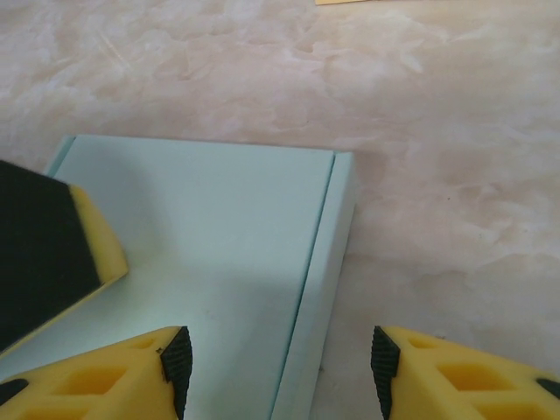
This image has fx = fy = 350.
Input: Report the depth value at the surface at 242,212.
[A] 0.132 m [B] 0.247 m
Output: A
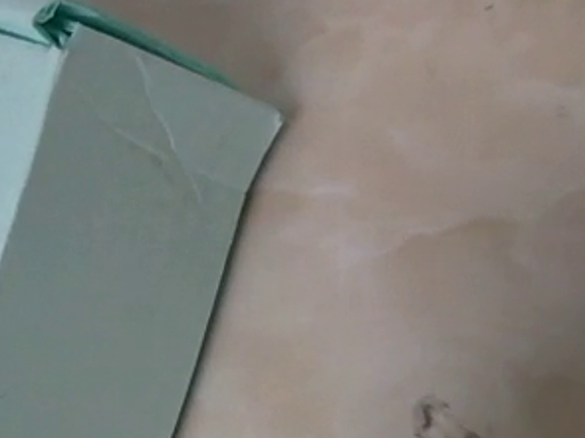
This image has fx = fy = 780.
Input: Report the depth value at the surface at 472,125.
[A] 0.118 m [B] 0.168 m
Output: A
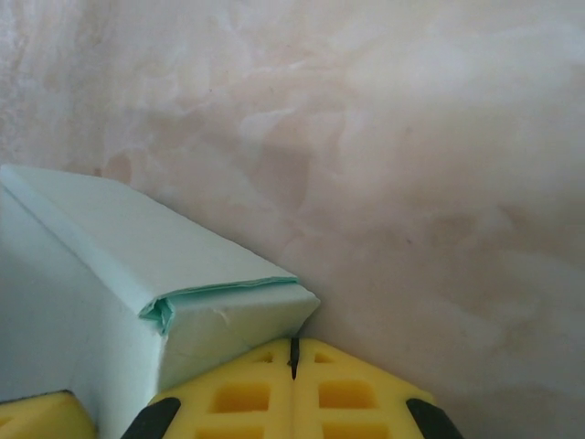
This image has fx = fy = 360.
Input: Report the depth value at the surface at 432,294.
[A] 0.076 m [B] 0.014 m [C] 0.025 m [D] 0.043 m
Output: A
